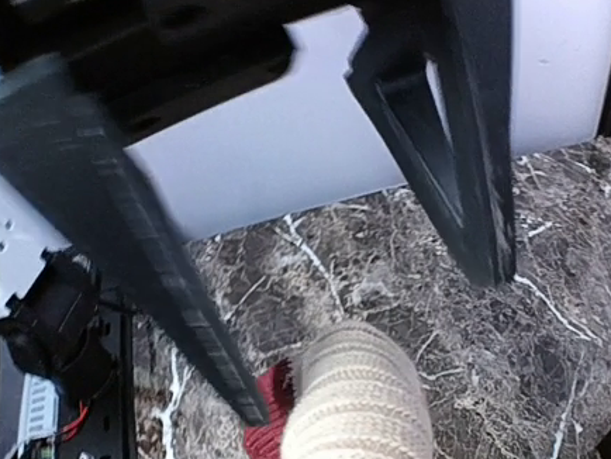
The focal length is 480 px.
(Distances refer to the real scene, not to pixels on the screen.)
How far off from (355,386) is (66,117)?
6.6 cm

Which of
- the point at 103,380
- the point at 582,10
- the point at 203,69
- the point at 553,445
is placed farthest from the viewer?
the point at 582,10

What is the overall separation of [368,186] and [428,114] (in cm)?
50.4

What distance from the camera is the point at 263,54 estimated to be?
11.6cm

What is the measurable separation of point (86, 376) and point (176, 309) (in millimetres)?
369

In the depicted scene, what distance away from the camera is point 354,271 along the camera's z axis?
0.489 meters

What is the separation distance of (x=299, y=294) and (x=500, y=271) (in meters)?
0.384

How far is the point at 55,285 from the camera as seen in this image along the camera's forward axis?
1.099 ft

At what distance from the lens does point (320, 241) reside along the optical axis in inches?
20.84

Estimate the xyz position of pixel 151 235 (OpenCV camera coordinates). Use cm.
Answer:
(-2.4, 0.1, 7.3)

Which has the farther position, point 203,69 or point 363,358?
point 203,69

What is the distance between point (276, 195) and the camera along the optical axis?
1.979 ft

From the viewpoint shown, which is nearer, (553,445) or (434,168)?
(434,168)

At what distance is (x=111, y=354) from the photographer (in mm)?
435

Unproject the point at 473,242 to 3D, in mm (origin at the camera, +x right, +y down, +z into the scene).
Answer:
(38, 3, 105)

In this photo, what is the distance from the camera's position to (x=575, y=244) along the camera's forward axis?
1.546 feet

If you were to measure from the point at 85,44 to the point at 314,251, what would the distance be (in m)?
0.439

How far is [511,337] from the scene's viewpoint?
1.316 feet

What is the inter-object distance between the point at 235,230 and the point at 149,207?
492 millimetres

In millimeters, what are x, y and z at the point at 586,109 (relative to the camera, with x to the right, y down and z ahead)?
(421, -190, 631)

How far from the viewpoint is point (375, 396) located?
0.264 ft

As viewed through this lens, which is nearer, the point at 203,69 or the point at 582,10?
the point at 203,69

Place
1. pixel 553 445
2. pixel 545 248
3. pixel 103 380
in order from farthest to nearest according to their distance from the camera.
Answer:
pixel 545 248
pixel 103 380
pixel 553 445
